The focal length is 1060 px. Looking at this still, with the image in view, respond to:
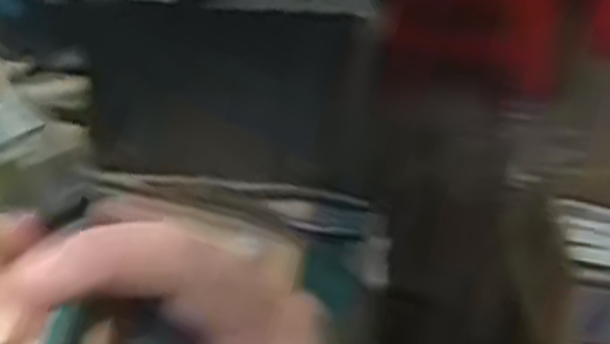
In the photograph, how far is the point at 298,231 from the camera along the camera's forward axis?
697 millimetres

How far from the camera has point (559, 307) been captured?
1318 mm

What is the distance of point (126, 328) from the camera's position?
0.255 m

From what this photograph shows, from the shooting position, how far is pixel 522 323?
1.328 metres

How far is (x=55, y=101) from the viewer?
736 mm

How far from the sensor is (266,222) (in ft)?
2.285

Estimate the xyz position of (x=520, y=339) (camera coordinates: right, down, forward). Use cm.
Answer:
(26.3, 20.7, 134.5)

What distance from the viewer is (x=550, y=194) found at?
153.9 cm

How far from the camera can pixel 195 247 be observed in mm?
259

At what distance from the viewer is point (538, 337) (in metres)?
1.346
